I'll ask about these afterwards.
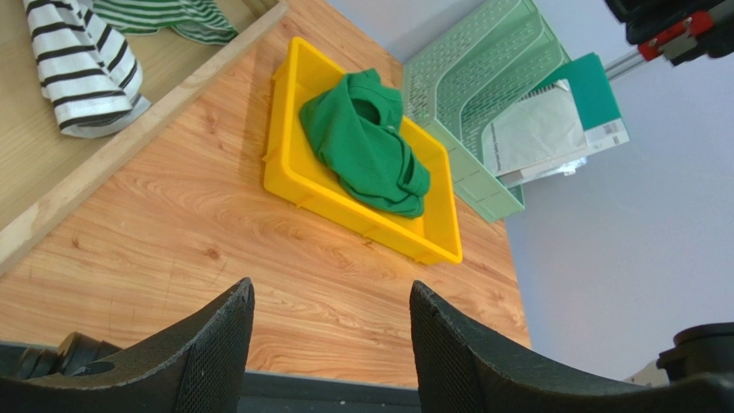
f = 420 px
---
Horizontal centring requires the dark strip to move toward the right.
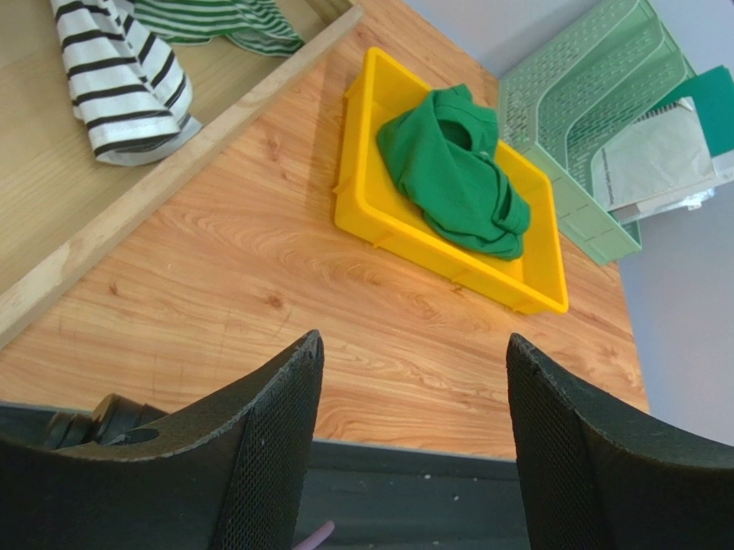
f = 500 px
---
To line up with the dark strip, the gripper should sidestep left.
